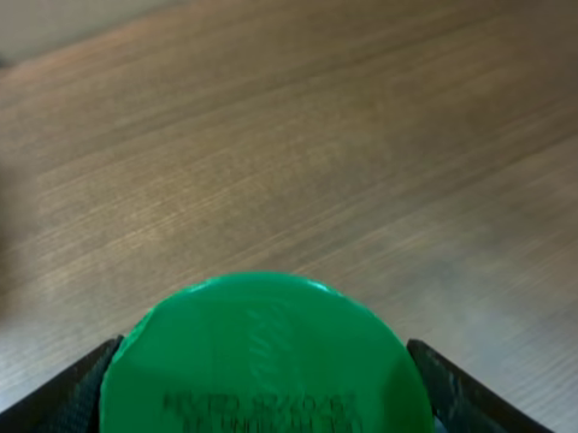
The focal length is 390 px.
Please tell me the depth of the point at (65, 288) as seen from the camera. I need it in mm.
226
How far off is the point at (548, 236) from the point at (164, 219)? I need it in mm.
254
Please tell me the depth of the point at (88, 125) as seen from the camera. I need it in mm.
268
I need to know which is nearer the camera, the point at (239, 161) or the point at (558, 28).
point at (239, 161)
